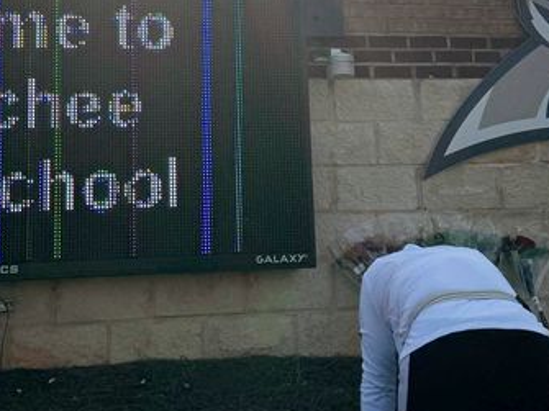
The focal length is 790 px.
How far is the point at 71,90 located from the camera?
5128mm

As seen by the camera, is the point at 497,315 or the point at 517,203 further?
the point at 517,203

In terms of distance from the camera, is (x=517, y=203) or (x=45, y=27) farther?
(x=517, y=203)

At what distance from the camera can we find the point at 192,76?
535cm

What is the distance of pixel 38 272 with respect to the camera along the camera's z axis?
5.03 m

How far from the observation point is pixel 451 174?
6.27 m

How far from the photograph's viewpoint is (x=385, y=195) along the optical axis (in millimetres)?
6137

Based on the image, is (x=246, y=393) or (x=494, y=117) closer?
(x=246, y=393)

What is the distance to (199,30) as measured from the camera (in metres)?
5.39

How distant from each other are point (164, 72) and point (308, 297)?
1986mm

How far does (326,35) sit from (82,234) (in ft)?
7.87

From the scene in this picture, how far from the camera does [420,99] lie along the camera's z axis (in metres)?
6.28

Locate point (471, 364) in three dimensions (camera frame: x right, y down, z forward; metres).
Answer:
(0.73, 0.59, 2.99)

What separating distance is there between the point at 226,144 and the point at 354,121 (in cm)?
122

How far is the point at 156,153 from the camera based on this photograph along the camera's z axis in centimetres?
523

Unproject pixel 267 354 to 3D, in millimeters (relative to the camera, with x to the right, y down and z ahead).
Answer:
(-53, 1108, 5878)

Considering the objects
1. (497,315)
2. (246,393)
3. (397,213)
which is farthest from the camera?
(397,213)

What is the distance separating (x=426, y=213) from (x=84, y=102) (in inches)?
108

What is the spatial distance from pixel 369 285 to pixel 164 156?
2162mm

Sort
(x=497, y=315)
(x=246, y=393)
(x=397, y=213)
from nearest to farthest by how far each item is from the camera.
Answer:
(x=497, y=315) → (x=246, y=393) → (x=397, y=213)

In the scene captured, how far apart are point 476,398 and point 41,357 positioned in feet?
11.3

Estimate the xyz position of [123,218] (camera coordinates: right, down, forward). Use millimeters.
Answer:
(-1002, 87, 5178)

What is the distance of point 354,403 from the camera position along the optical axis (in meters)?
4.92
